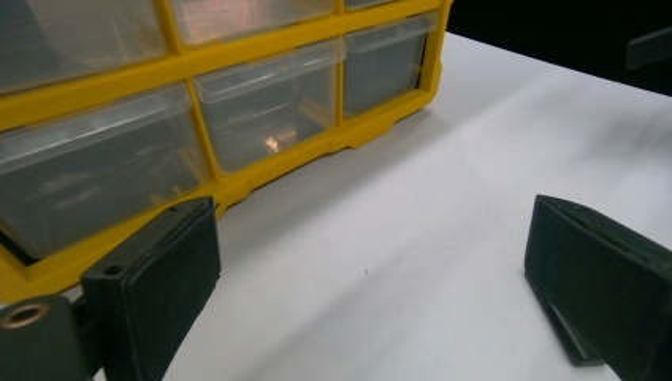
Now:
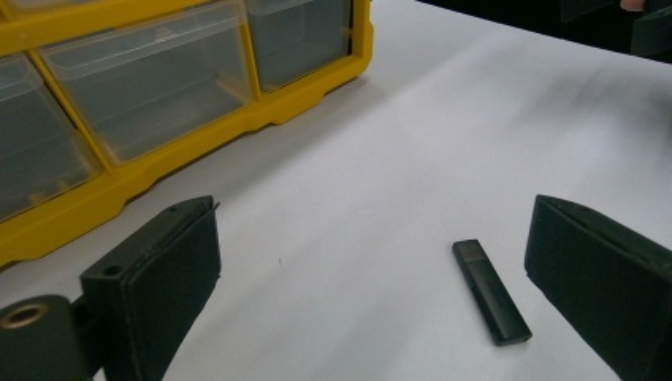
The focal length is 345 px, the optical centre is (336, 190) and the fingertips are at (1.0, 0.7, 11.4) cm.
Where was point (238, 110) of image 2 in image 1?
[321, 133]
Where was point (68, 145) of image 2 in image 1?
[187, 156]
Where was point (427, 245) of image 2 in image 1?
[500, 266]
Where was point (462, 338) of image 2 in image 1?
[540, 356]
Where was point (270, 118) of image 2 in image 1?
[347, 142]
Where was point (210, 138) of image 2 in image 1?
[297, 157]
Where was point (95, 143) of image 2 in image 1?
[214, 156]
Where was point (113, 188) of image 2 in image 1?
[219, 195]
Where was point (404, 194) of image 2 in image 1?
[475, 219]
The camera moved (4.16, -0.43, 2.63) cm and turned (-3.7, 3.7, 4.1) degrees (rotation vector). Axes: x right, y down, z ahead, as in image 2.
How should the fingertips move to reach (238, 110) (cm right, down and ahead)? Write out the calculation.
Match in image 1: (321, 133)
Lens distortion: small
Corrected for the turn = (321, 133) rotated by (3.7, -3.7, -4.1) degrees = (293, 112)
Shift in x = 293 - 238 = 55 px
Pixels from centre = 293 - 336 = -43 px
Depth = (focal length * move right - pixels from centre * move ahead) / shift = (345 * 4.16 - (-43) * 2.63) / 55 = (1435.2 - (-113.09)) / 55 = 1548.29 / 55 = 28.2 cm
Right of the camera = (x - centre x) * depth / focal length = (238 - 336) * 28.2 / 345 = -8.0 cm
Down from the camera = (y - centre y) * depth / focal length = (110 - 190) * 28.2 / 345 = -6.5 cm
From the fingertips = (right, down, depth) - fingertips = (-8.0, -6.5, 28.2) - (1.0, 0.7, 11.4) = (-9.0, -7.2, 16.8) cm
Is that point where the fingertips would close? no
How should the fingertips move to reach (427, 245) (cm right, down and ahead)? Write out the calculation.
Match in image 1: (500, 266)
Lens distortion: small
Corrected for the turn = (500, 266) rotated by (3.7, -3.7, -4.1) degrees = (476, 231)
Shift in x = 476 - 427 = 49 px
Pixels from centre = 476 - 336 = 140 px
Depth = (focal length * move right - pixels from centre * move ahead) / shift = (345 * 4.16 - 140 * 2.63) / 49 = (1435.2 - 368.2) / 49 = 1067 / 49 = 21.8 cm
Right of the camera = (x - centre x) * depth / focal length = (427 - 336) * 21.8 / 345 = 5.8 cm
Down from the camera = (y - centre y) * depth / focal length = (245 - 190) * 21.8 / 345 = 3.5 cm
From the fingertips = (right, down, depth) - fingertips = (5.8, 3.5, 21.8) - (1.0, 0.7, 11.4) = (4.8, 2.8, 10.4) cm
Is that point where the fingertips would close? no
